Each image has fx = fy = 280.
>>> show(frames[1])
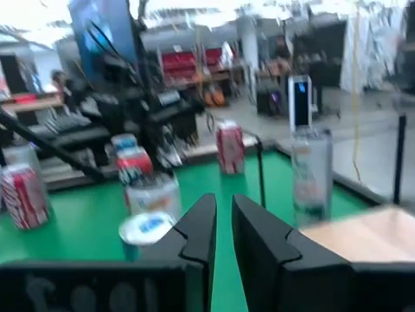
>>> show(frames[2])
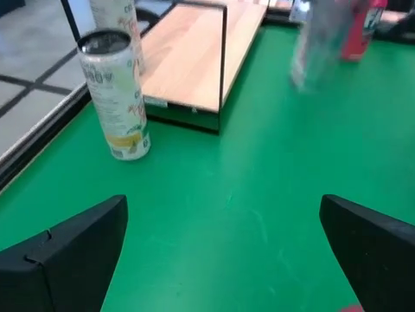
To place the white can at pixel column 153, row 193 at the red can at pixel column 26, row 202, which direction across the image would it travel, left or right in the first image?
Left.

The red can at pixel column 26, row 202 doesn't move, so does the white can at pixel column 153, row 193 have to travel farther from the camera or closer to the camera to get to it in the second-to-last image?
Farther.

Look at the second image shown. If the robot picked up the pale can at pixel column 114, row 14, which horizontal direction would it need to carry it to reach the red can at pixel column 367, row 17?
Right.

